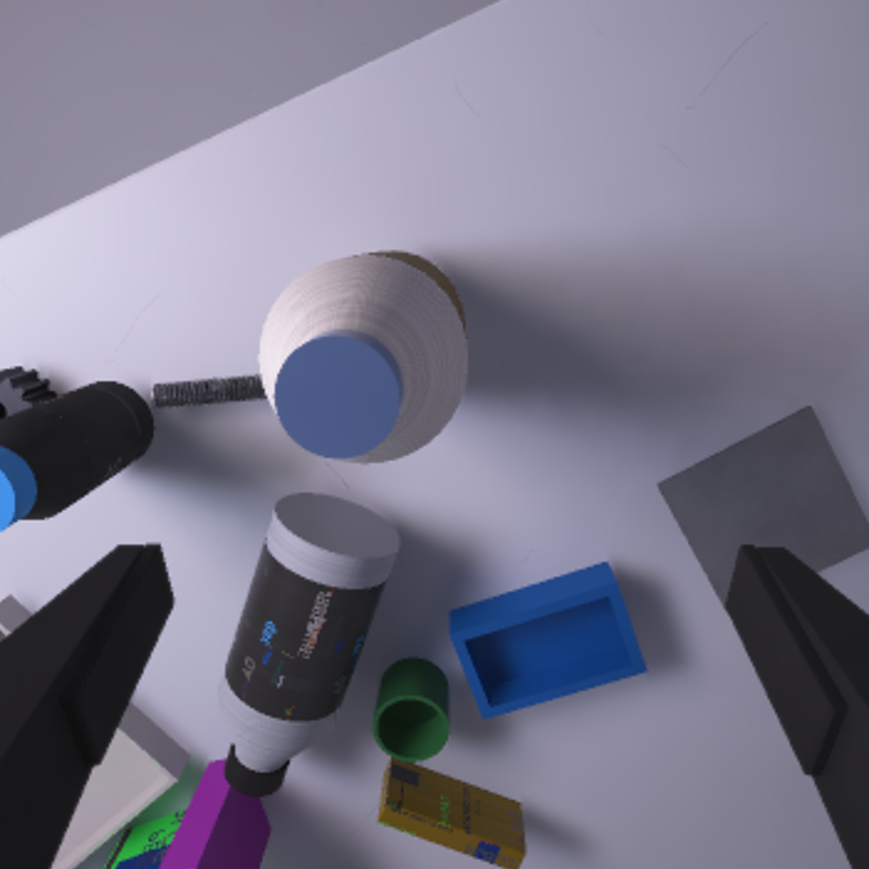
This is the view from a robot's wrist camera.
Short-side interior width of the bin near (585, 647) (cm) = 4
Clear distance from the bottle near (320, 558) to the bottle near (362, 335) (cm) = 6
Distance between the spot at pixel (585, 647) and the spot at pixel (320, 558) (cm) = 15
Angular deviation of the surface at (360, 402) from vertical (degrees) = 90
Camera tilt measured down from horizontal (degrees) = 75
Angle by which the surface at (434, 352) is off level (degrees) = 60
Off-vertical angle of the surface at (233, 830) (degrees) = 0
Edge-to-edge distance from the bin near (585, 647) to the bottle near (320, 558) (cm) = 4
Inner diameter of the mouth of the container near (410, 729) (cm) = 3
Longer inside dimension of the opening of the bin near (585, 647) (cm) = 7
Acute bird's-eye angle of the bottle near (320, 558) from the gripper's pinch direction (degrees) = 70
